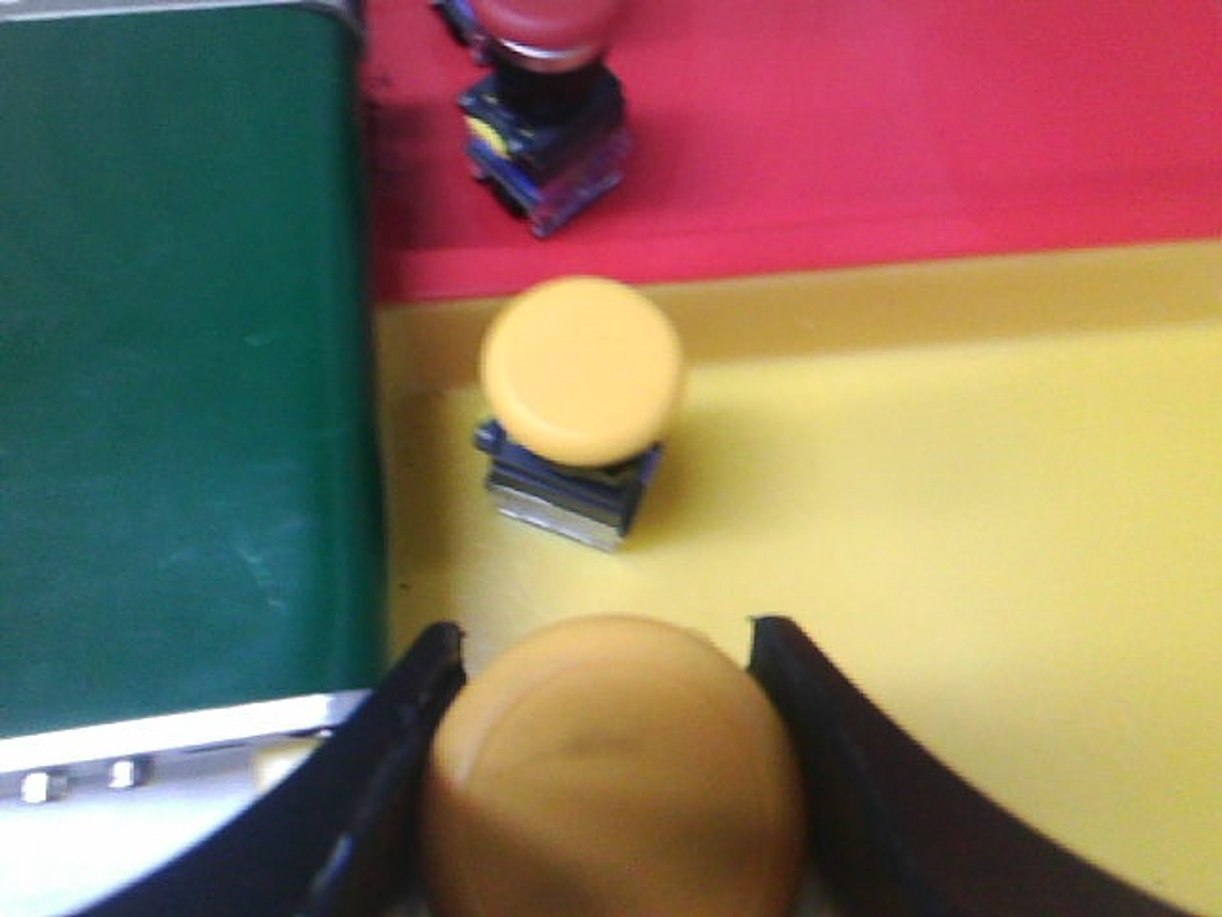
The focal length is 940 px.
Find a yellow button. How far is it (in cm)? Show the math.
Location: (583, 358)
Opposite edges: (482, 372), (682, 372)
Span in the image = 682 - 482 = 200 px
Actual span ≈ 3.8 cm
Depth = focal length · actual span / span in the image = 940 · 3.8 / 200 = 17.9 cm
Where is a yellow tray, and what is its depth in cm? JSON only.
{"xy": [944, 463], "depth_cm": 25.7}
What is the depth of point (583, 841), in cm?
8.2
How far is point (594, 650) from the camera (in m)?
0.091
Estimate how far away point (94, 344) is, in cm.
17.8
